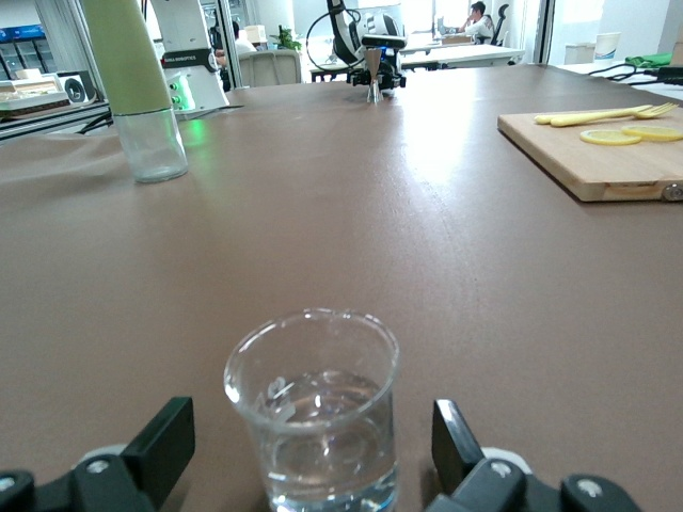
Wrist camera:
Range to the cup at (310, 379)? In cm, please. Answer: 17.9 cm
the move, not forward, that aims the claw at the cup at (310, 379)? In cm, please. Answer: left by 0.4 cm, up by 0.5 cm
